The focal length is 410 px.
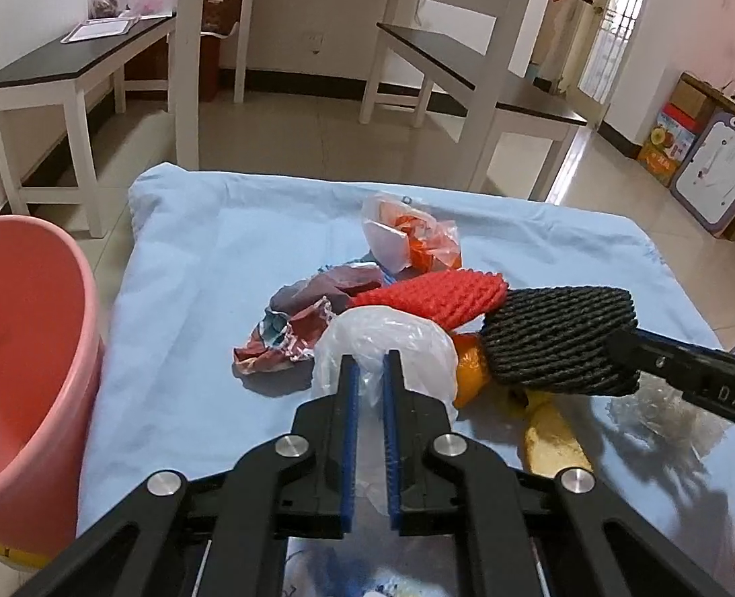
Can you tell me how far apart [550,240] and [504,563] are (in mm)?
368

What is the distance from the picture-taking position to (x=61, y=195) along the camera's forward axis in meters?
0.81

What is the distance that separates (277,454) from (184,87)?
0.78 metres

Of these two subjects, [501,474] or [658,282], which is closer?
[501,474]

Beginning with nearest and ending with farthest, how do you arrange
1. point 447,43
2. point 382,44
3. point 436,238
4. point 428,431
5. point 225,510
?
point 225,510
point 428,431
point 436,238
point 447,43
point 382,44

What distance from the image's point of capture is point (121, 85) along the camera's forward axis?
1.34m

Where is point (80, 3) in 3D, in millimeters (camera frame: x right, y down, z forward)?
(-980, -956, 861)

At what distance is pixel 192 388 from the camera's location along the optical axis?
0.677 feet

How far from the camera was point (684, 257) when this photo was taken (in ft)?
5.06

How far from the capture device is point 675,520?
0.18 m

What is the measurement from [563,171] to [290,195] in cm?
193.6

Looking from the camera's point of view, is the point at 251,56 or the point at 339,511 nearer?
the point at 339,511

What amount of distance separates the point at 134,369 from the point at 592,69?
3.71 meters

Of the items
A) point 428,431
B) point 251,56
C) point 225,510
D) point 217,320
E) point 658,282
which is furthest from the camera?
point 251,56

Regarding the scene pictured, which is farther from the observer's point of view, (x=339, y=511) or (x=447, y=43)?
(x=447, y=43)

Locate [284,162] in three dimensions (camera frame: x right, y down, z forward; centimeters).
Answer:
(-28.5, -45.9, 133.3)

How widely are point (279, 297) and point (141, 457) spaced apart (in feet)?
0.38

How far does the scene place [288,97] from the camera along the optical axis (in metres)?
1.72

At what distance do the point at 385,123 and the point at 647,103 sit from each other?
187.6cm

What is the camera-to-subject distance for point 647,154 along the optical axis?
2209mm

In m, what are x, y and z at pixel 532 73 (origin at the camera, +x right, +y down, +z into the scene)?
(1.350, -1.797, 2.808)

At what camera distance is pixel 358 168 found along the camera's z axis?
139.4 centimetres

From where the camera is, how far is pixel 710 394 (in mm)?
128
